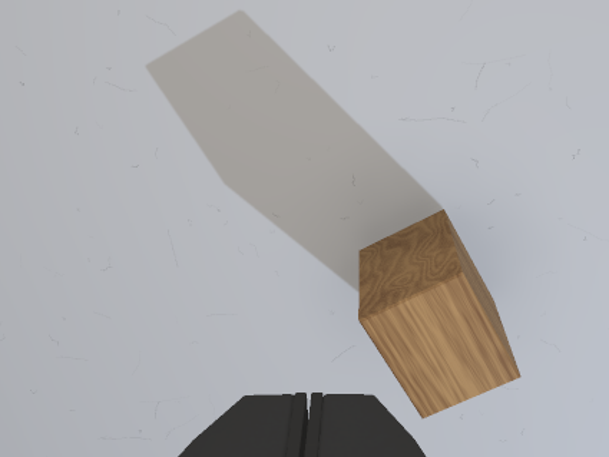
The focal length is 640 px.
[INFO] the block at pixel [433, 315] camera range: 19 cm.
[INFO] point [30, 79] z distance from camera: 22 cm.
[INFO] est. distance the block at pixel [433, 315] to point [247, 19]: 11 cm.
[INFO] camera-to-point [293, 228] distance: 24 cm.
